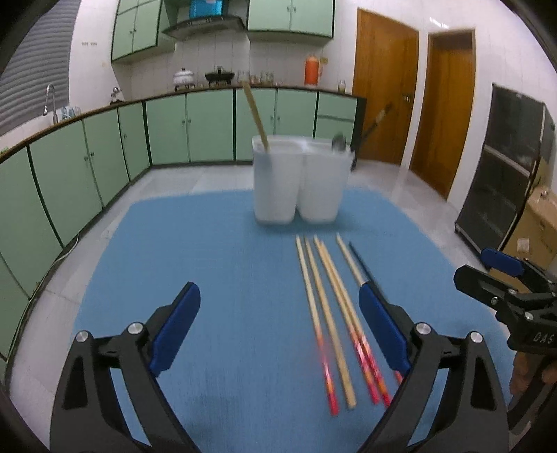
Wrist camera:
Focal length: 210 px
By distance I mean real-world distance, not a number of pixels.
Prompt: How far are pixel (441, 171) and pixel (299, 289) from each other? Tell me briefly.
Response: Estimated: 2626 millimetres.

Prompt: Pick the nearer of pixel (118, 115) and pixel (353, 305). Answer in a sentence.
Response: Pixel (353, 305) is nearer the lens.

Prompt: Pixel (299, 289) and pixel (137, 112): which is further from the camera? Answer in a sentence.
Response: The more distant is pixel (137, 112).

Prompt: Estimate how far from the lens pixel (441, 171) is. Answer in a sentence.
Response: It's 1913 millimetres away.

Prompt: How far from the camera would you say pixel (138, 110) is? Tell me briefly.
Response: 1454 millimetres.

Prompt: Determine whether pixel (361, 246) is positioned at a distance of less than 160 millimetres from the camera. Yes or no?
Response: no

